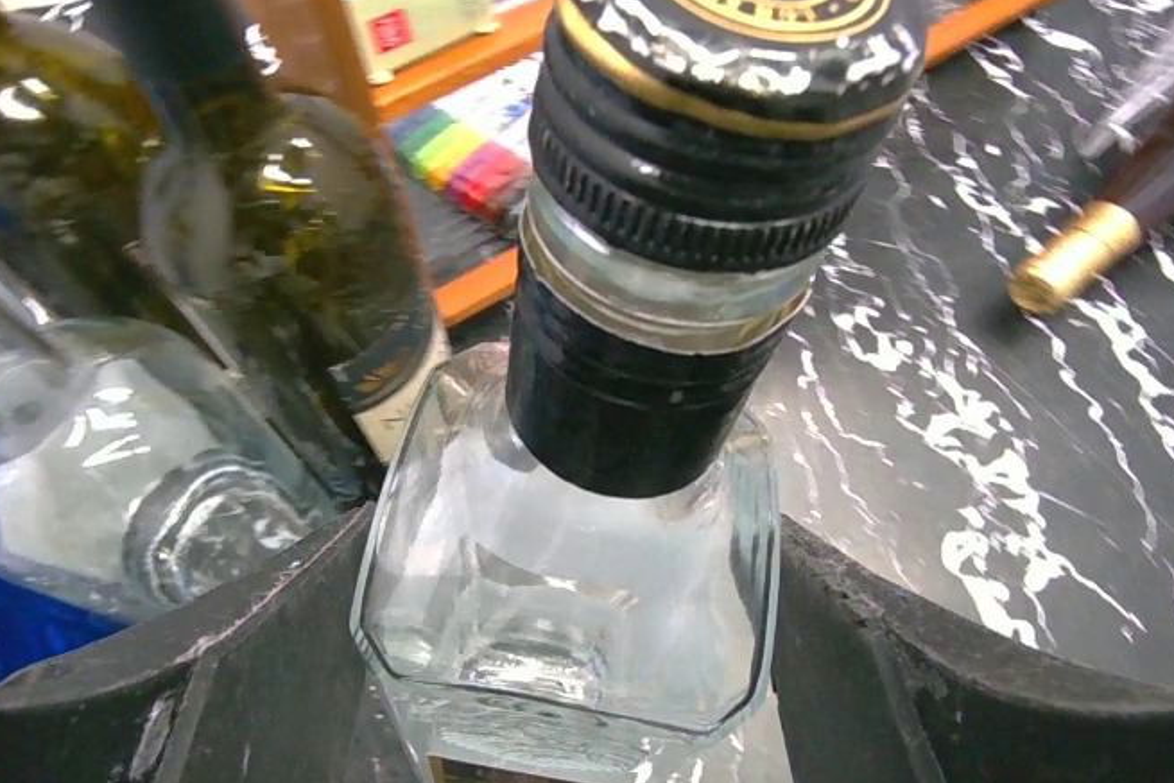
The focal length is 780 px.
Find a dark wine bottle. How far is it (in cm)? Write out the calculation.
Location: (275, 223)
Edges: (178, 286), (371, 140)
Span in the image = √((371 - 178)² + (286 - 140)²) = 242 px
Actual span ≈ 6.9 cm
Distance = focal length × actual span / span in the image = 780 × 6.9 / 242 = 22.2 cm
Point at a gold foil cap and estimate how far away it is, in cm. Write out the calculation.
Location: (1099, 240)
Edges: (1022, 307), (1129, 211)
Span in the image = √((1129 - 1022)² + (307 - 211)²) = 144 px
Actual span ≈ 7.1 cm
Distance = focal length × actual span / span in the image = 780 × 7.1 / 144 = 38.5 cm
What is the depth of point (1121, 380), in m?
0.403
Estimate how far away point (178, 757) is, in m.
0.072
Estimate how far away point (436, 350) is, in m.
0.290
